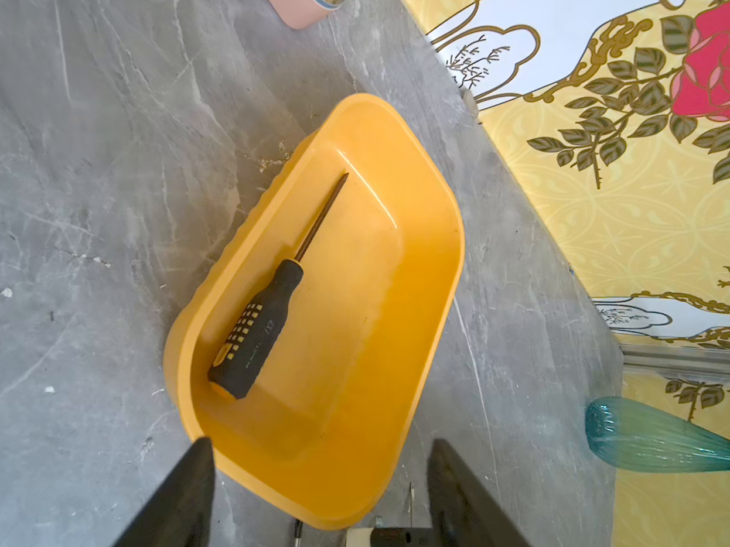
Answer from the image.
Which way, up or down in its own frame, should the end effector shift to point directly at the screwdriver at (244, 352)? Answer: You'd move down.
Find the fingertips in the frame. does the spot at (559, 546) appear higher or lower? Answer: In the frame, the spot at (559, 546) appears lower than the fingertips.
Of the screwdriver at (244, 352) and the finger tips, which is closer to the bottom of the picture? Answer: The finger tips are nearer the bottom of the picture than the screwdriver at (244, 352).
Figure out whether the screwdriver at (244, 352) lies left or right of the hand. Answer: The screwdriver at (244, 352)? left.
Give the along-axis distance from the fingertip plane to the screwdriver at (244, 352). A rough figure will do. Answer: 12 centimeters in the pointing direction.
